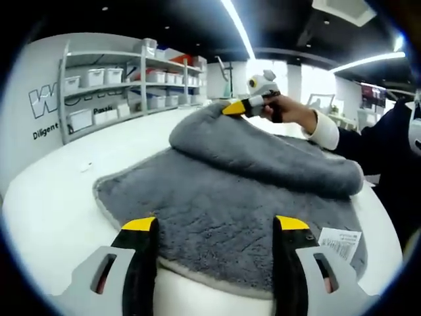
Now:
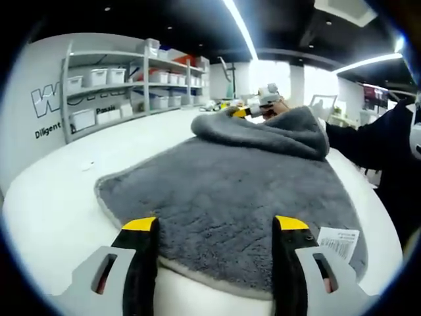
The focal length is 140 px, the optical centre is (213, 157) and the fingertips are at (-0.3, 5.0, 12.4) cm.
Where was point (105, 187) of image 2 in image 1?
[103, 188]
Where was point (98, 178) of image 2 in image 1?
[96, 179]
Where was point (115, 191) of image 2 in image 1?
[113, 192]
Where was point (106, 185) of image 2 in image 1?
[104, 186]
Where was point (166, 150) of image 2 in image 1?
[164, 150]
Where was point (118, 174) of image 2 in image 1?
[116, 175]
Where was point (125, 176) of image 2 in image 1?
[123, 176]
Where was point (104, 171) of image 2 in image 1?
[103, 172]
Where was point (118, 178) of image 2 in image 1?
[117, 179]
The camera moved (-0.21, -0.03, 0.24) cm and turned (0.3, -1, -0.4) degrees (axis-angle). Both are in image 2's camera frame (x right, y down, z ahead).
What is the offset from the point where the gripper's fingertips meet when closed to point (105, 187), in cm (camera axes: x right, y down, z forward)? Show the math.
Same point in image 1: (103, 188)
Lens distortion: too large to triangulate
Depth: about 14.4 cm
Right of the camera: about -14.5 cm
Down from the camera: about 4.0 cm
From the fingertips = (right, down, depth) - fingertips = (-14.5, 4.0, 14.4) - (-0.3, 5.0, 12.4) = (-14.2, -1.0, 2.0) cm
Between the fingers? no
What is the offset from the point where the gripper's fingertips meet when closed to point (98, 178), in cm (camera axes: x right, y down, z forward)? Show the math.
Same point in image 1: (96, 179)
Lens distortion: too large to triangulate
Depth: about 18.5 cm
Right of the camera: about -20.5 cm
Down from the camera: about 3.7 cm
From the fingertips = (right, down, depth) - fingertips = (-20.5, 3.7, 18.5) - (-0.3, 5.0, 12.4) = (-20.2, -1.3, 6.1) cm
Between the fingers? no
